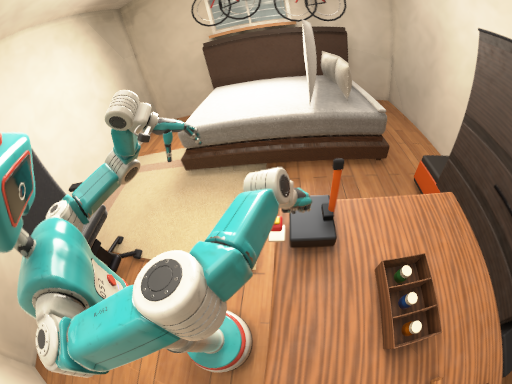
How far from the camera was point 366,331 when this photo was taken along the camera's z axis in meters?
0.330

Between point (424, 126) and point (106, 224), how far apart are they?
4.259 meters

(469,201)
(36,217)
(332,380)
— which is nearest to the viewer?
(332,380)

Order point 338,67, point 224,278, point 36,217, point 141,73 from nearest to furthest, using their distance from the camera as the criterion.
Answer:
point 224,278
point 36,217
point 338,67
point 141,73

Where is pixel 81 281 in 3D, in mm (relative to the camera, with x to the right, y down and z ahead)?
(-274, 140, 199)

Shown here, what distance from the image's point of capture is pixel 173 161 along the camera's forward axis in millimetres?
2388

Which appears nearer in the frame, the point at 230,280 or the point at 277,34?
the point at 230,280

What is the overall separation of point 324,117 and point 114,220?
2.416 m

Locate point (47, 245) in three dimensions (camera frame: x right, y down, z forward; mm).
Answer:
(-326, 84, 174)

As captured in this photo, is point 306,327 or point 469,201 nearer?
point 306,327

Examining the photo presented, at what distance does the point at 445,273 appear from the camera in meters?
0.347

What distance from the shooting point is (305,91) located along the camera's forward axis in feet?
6.607

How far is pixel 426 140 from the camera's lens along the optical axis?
6.165ft

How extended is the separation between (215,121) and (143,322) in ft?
6.082

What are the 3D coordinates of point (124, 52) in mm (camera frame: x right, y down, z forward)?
(-2351, -2494, 2324)

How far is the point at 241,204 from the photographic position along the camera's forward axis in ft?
0.813

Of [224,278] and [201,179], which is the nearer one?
[224,278]

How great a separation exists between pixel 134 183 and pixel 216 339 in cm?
219.6

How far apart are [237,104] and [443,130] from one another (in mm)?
2531

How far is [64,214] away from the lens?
0.277 m

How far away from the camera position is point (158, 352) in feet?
2.896

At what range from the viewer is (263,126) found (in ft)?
5.575

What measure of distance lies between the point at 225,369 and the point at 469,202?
1.762 meters
